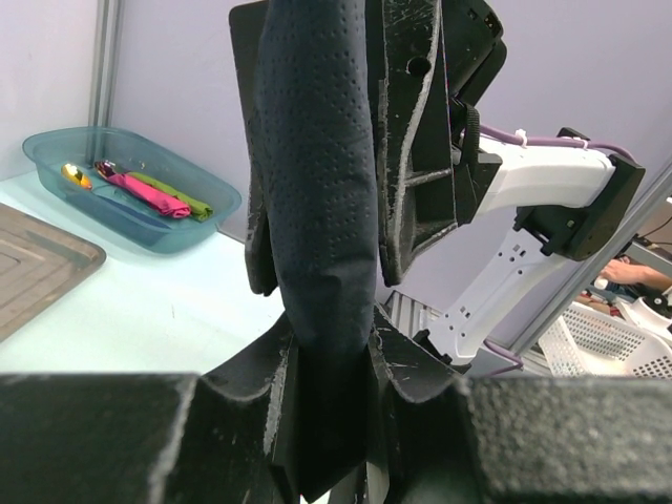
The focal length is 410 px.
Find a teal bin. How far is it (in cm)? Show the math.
Pixel: (108, 204)
Edges: (39, 134), (214, 231)
Apparent size = sqrt((214 - 39)^2 + (231 - 134)^2) = 200 px
True size ≈ 35.6 cm
Distance = focal length * true size / apparent size = 410 * 35.6 / 200 = 73.0 cm
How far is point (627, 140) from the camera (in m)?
0.690
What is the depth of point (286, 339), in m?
0.102
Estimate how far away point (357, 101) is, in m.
0.095
